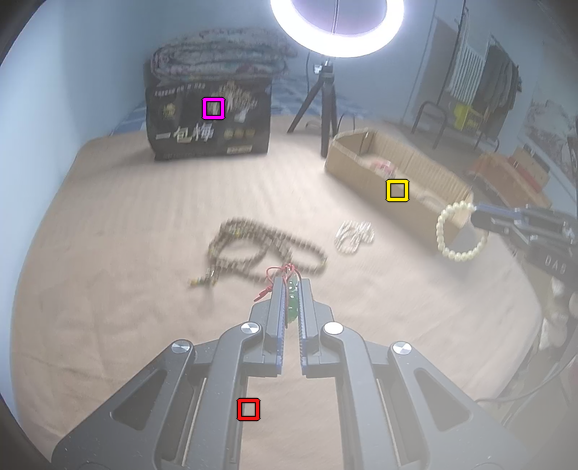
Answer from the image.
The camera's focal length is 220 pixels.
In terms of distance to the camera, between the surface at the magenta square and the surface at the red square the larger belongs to the surface at the magenta square.
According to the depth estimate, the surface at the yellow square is 0.290 metres from the camera.
